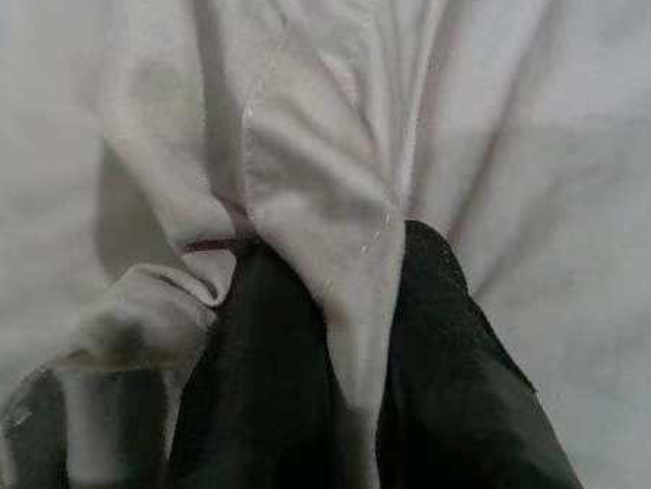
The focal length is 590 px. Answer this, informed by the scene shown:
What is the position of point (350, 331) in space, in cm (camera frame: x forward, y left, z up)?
(6.4, -0.3, -0.9)

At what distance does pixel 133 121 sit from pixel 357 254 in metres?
0.039

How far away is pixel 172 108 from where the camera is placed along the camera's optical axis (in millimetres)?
82

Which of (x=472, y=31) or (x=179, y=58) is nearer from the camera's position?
(x=179, y=58)

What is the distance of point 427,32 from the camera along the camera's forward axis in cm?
11.0

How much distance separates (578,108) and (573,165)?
11 mm

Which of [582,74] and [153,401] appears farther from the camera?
[582,74]

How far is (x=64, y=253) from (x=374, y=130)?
0.060 meters

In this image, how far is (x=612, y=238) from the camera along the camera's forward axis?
0.324ft

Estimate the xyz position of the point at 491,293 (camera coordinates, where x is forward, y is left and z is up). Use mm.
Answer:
(96, -27, -8)

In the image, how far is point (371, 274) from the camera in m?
0.067

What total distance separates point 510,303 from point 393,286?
0.119 feet

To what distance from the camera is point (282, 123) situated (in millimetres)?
77

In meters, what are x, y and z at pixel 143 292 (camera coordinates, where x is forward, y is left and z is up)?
(0.077, 0.024, -0.006)

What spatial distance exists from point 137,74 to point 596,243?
7.8cm

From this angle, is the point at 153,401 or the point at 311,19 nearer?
the point at 153,401

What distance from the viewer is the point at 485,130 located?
0.347 feet

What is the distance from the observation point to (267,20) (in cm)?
9.1

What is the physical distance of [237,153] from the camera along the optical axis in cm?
8.0

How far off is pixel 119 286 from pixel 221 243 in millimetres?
16

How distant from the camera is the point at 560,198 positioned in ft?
0.329
